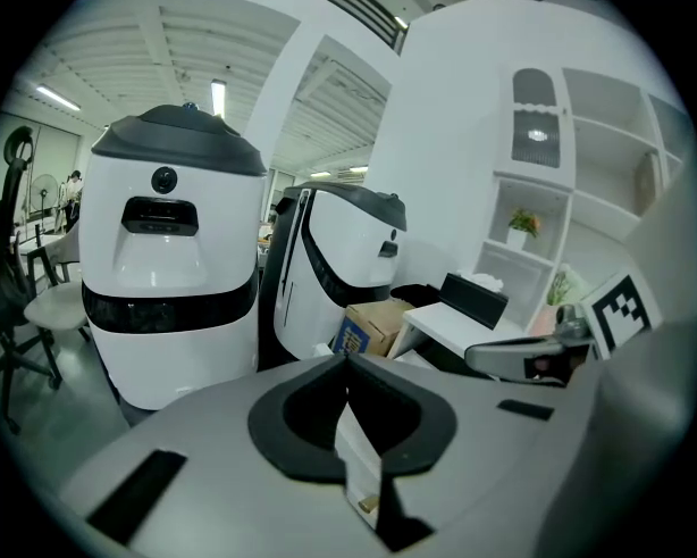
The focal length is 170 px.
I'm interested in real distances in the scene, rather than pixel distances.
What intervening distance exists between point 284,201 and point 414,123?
109.4 cm

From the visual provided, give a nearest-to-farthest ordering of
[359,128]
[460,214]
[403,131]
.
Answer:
1. [460,214]
2. [403,131]
3. [359,128]

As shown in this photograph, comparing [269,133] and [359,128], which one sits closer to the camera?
[269,133]

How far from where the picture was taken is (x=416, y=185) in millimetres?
971

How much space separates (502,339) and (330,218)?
67.5 centimetres

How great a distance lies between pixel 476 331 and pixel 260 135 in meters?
1.35

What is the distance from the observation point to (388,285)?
874mm

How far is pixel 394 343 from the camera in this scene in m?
0.41

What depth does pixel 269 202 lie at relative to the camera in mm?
4401

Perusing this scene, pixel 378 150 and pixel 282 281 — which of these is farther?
pixel 378 150

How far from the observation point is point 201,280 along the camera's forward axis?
1.074ft

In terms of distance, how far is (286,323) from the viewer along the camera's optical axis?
2.562 ft

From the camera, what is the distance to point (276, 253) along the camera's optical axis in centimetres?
84.8

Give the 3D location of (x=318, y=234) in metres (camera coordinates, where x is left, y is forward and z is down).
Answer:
(0.120, 0.665, -0.177)

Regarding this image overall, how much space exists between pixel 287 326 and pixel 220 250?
520 millimetres

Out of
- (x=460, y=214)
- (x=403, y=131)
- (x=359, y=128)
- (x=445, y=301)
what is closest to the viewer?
(x=445, y=301)

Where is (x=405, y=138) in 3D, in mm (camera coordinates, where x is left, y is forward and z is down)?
(-420, 999, -1024)

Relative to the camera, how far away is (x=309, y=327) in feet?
2.34

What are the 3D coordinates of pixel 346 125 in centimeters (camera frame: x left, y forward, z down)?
(2.4, 227.4, -255.8)

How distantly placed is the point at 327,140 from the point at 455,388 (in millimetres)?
4086

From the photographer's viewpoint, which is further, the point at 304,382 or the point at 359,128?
the point at 359,128

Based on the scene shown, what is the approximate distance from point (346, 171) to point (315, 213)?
3.97 m

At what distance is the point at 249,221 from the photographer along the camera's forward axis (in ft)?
1.29
